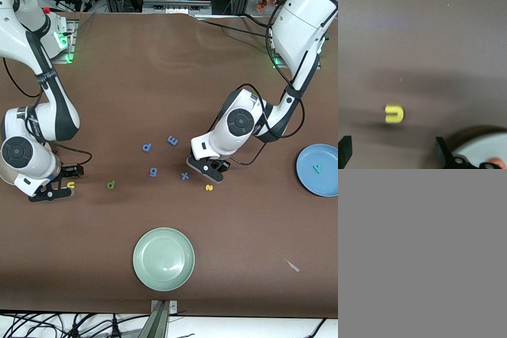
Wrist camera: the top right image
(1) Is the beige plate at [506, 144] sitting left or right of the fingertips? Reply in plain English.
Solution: In the photo, the beige plate at [506, 144] is found to the right of the gripper.
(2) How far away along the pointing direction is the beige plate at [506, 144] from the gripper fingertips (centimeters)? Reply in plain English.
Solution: The along-axis distance from the fingertips to the beige plate at [506, 144] works out to 3.9 centimeters.
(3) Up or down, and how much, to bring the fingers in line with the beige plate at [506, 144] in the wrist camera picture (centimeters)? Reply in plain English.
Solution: The up/down move of the end effector in its own frame that lines it up with the beige plate at [506, 144] is 2.9 centimeters down.
